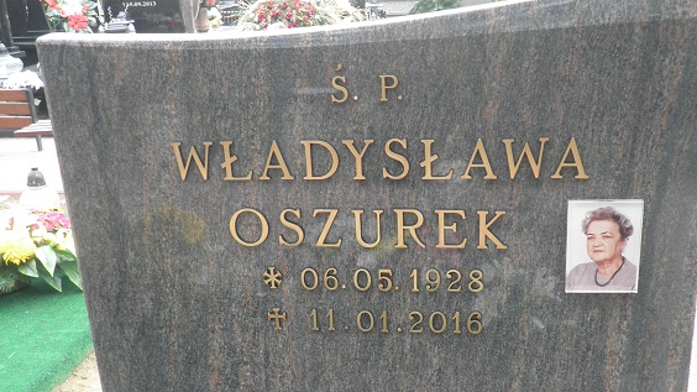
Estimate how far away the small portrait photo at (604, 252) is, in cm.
111.2
